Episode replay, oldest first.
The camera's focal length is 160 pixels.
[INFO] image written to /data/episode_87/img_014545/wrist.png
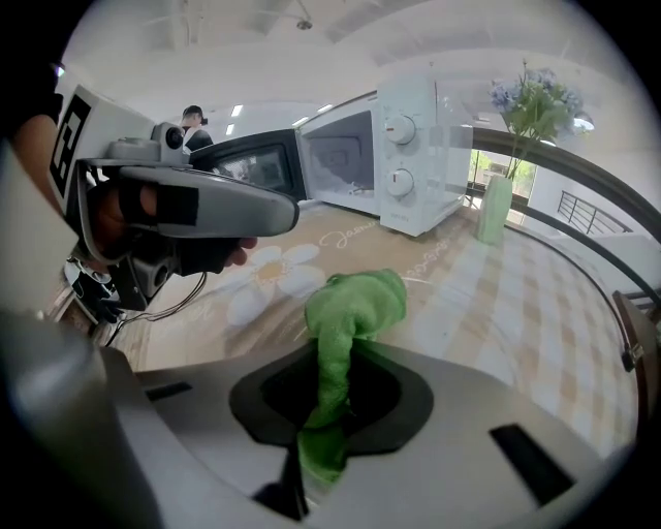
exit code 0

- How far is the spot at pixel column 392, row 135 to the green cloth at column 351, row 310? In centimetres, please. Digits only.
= 22.5
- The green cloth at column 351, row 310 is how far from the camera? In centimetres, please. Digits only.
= 9.6
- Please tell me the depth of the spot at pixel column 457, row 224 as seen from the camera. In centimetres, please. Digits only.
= 29.8
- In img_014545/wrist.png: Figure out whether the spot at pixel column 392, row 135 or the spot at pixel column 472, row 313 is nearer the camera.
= spot at pixel column 472, row 313
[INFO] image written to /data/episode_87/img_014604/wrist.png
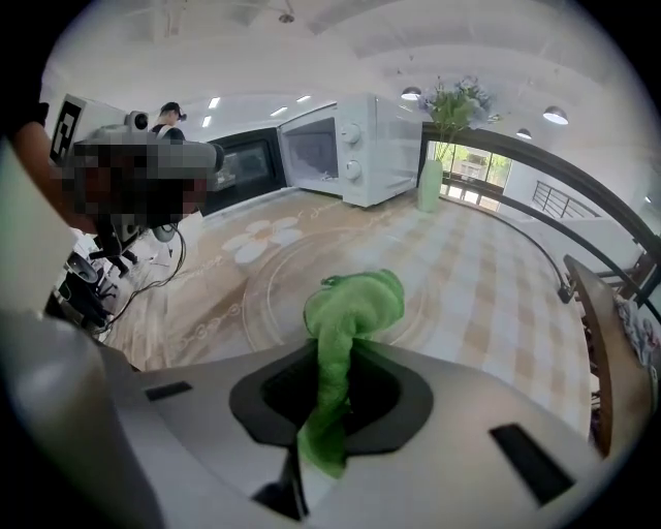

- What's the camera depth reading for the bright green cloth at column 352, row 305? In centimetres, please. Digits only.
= 10.3
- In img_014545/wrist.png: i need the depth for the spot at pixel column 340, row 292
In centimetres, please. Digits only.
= 10.5
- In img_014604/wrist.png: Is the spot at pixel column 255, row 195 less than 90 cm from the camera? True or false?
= true
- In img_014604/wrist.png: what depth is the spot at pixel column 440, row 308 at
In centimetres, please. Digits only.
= 15.4
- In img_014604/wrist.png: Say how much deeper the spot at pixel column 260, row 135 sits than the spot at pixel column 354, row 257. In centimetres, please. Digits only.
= 20.3
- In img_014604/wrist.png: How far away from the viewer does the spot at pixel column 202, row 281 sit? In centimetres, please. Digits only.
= 21.8
